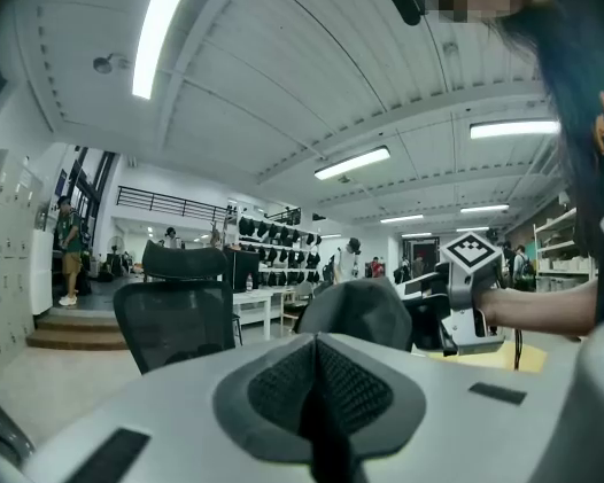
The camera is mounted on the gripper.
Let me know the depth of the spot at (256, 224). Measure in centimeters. 277.7 centimeters from the camera.
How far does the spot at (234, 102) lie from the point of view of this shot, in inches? 64.4 inches, roughly.
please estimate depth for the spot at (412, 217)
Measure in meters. I'd say 4.170 meters.
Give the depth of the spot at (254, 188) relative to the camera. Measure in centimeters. The depth is 368.9 centimeters.
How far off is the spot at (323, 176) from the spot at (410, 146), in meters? My estimate is 1.400 meters.
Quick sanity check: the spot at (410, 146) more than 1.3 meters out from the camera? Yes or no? Yes
